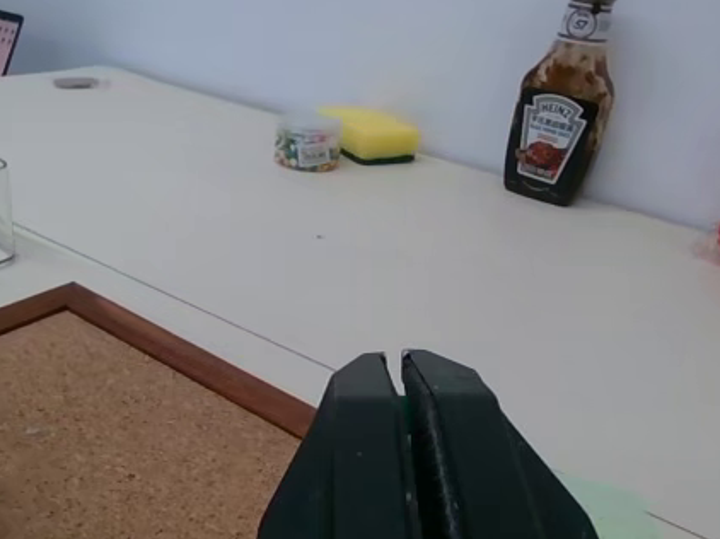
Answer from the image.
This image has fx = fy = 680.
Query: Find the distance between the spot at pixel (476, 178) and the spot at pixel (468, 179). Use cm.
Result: About 1.3 cm
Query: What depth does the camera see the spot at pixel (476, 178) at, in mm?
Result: About 648 mm
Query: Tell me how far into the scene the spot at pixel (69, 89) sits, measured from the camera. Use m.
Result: About 0.768 m
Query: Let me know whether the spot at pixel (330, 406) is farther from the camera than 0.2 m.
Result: No
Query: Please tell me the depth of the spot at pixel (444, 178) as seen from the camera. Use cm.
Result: About 63.6 cm
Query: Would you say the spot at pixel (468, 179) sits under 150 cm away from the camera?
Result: Yes
